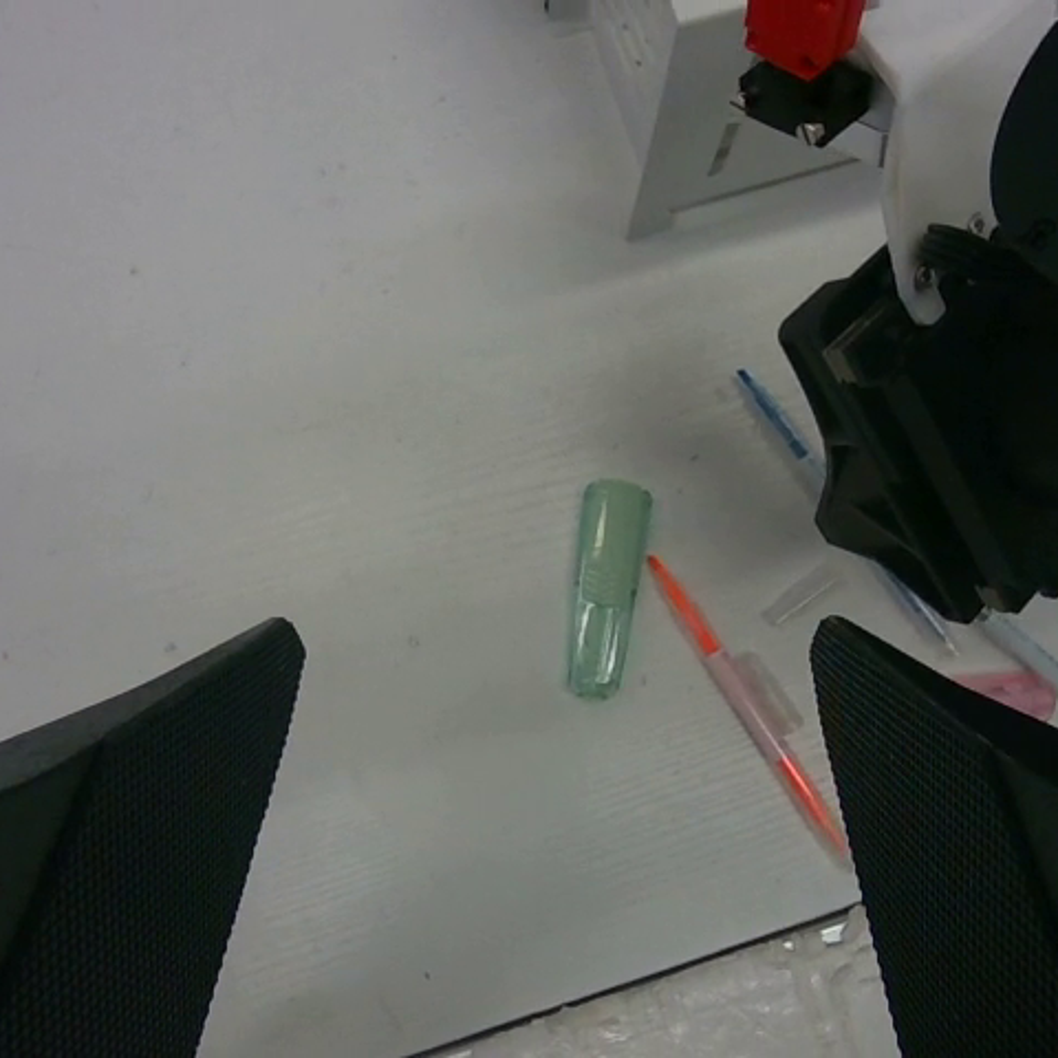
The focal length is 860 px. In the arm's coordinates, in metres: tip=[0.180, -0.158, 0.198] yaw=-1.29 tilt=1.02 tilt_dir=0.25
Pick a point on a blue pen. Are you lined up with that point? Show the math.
Blue pen: pixel (768, 408)
Going straight down, the gripper lands at: (543, 686)
Offset right in the picture: about 0.092 m
Offset up in the picture: about 0.113 m
Picture right, in the arm's axes = (cos(yaw), sin(yaw)) = (cos(-1.29), sin(-1.29)) = (0.277, -0.961)
Picture up, in the arm's axes = (-sin(yaw), cos(yaw)) = (0.961, 0.277)
Move = offset right * picture right + offset up * picture up = 0.092 * (0.277, -0.961) + 0.113 * (0.961, 0.277) = (0.134, -0.057) m
Target = tip + move = (0.180, -0.158) + (0.134, -0.057) = (0.314, -0.215) m
Distance to move = sqrt(0.134^2 + (-0.057)^2) = 0.146 m
Lined up (within 0.02 m)? 0.146 >= 0.02, so no
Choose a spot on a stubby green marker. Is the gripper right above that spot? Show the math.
Stubby green marker: pixel (609, 587)
Going straight down, the gripper lands at: (543, 686)
Offset right in the picture: about 0.025 m
Offset up in the picture: about 0.037 m
Picture right, in the arm's axes = (cos(yaw), sin(yaw)) = (cos(-1.29), sin(-1.29)) = (0.277, -0.961)
Picture up, in the arm's axes = (-sin(yaw), cos(yaw)) = (0.961, 0.277)
Move = offset right * picture right + offset up * picture up = 0.025 * (0.277, -0.961) + 0.037 * (0.961, 0.277) = (0.042, -0.014) m
Target = tip + move = (0.180, -0.158) + (0.042, -0.014) = (0.222, -0.172) m
Distance to move = sqrt(0.042^2 + (-0.014)^2) = 0.044 m
Lined up (within 0.02 m)? 0.044 >= 0.02, so no
